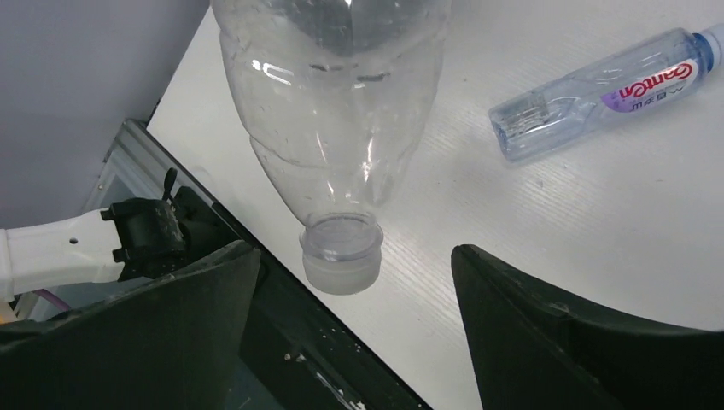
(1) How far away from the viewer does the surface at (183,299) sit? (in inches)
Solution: 4 in
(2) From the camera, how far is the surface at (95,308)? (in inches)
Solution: 3 in
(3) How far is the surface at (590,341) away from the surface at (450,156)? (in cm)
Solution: 34 cm
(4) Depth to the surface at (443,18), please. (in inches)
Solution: 16 in
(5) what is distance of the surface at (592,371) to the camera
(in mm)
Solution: 61 mm
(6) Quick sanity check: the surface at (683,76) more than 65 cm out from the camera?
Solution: No
